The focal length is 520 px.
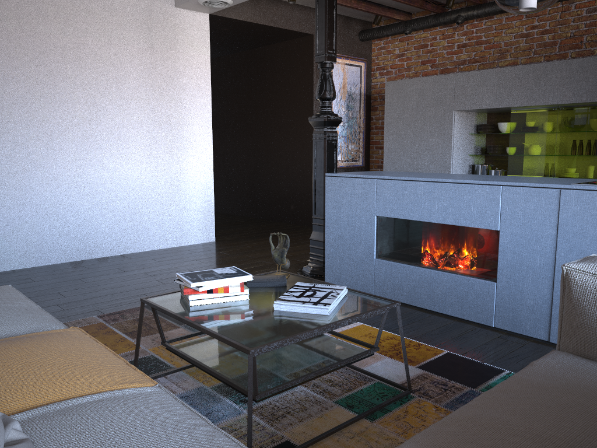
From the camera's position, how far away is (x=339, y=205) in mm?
3755

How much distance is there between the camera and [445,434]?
3.89ft

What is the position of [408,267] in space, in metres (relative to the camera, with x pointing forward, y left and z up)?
(3.34, -0.71, -0.26)

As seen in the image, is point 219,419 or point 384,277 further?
point 384,277

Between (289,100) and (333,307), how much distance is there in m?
5.26

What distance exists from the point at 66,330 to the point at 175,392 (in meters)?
0.54

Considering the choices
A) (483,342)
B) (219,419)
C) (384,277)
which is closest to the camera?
(219,419)

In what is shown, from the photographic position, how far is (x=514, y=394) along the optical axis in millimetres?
1373

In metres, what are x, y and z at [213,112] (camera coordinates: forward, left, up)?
(8.23, 1.36, 1.83)

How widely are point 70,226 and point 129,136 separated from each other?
1.01 meters

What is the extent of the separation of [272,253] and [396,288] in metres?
1.25

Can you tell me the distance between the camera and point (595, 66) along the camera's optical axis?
4.48m

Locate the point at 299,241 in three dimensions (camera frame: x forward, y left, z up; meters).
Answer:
(5.77, -0.02, -0.15)

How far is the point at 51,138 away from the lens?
4.52 meters

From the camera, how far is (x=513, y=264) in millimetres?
2823

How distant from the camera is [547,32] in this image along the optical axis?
541 cm

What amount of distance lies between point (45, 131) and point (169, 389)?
319 centimetres

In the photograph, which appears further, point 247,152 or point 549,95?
point 247,152

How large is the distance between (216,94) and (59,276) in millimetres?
4683

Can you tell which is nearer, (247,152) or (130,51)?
(130,51)

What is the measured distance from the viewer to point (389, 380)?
2.23m

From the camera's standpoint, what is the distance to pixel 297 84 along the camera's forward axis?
6709mm

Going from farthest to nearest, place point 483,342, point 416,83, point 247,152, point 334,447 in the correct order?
point 247,152
point 416,83
point 483,342
point 334,447
